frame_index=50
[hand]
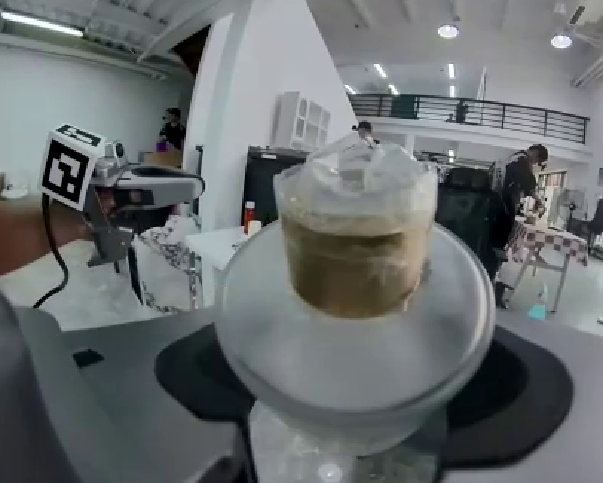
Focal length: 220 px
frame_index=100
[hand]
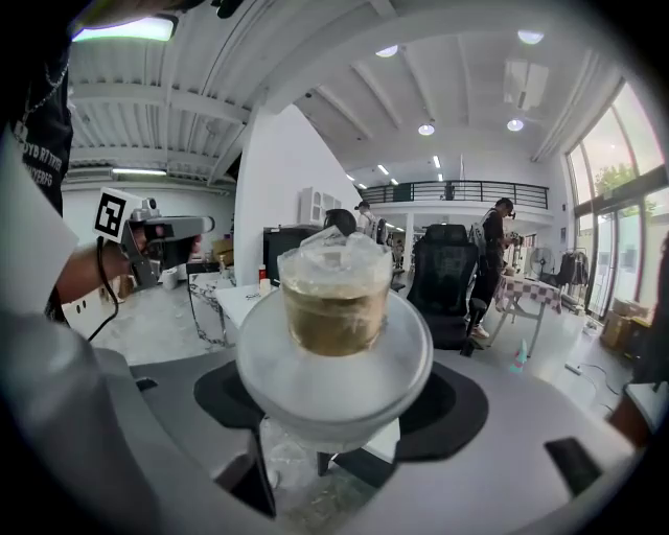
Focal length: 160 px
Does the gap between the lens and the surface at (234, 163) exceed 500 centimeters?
nope
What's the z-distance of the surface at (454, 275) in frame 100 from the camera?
It's 107 centimeters away.
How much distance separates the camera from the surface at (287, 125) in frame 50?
275 centimeters.
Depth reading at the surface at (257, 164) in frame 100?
Somewhere near 132 centimeters.
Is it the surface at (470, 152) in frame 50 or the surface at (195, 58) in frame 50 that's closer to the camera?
The surface at (195, 58) in frame 50, it seems.
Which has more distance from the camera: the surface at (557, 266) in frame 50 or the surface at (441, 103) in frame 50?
The surface at (441, 103) in frame 50 lies farther out.
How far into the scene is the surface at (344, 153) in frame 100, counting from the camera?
I'd say 716 centimeters.
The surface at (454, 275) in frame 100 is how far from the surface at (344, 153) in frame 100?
852 centimeters or so.
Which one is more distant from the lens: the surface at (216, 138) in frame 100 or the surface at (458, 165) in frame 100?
The more distant is the surface at (458, 165) in frame 100.
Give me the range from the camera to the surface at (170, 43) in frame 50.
Maybe 228 centimeters.
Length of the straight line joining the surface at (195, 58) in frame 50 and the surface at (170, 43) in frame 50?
approx 43 centimeters
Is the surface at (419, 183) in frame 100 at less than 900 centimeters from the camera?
yep
